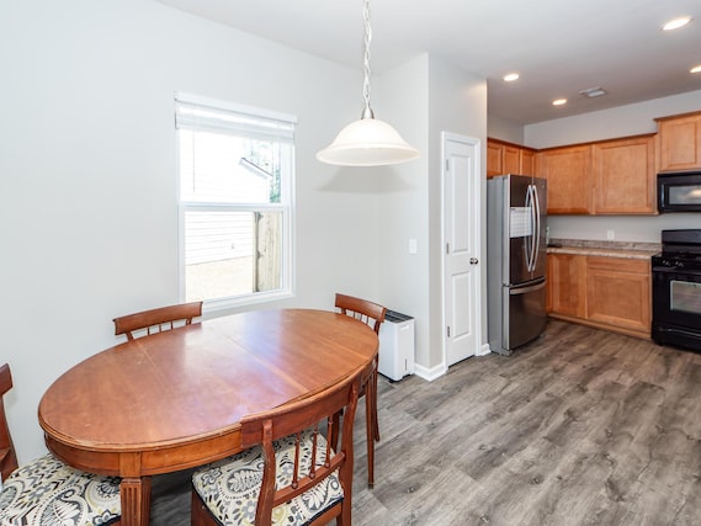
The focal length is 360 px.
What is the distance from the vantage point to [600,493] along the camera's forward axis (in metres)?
1.85

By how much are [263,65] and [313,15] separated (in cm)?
56

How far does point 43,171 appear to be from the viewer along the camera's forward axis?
6.49 ft

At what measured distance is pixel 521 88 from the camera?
3.89 metres

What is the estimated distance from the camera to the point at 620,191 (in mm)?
4365

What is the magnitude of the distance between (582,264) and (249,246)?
161 inches

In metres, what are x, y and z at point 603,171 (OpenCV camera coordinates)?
(3.17, -1.14, 4.49)

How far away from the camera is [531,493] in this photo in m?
1.86

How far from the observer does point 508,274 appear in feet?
11.8

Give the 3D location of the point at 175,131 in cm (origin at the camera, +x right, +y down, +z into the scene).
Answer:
(-117, -88, 239)

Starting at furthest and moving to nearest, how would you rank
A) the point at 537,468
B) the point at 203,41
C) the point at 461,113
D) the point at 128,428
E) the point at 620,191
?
the point at 620,191
the point at 461,113
the point at 203,41
the point at 537,468
the point at 128,428

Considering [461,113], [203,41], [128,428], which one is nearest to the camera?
[128,428]

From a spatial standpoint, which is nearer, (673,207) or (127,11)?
(127,11)

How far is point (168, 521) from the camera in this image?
67.3 inches

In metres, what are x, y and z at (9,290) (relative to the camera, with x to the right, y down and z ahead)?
(-1.82, 0.14, 1.91)

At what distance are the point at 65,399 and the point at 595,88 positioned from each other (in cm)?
512

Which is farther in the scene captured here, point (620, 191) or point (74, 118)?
point (620, 191)

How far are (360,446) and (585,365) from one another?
2495 millimetres

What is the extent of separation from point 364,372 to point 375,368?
0.66 m

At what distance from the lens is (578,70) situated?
3416 mm

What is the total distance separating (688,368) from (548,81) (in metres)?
3.07

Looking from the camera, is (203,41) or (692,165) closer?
(203,41)

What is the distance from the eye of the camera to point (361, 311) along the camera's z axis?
2.32m
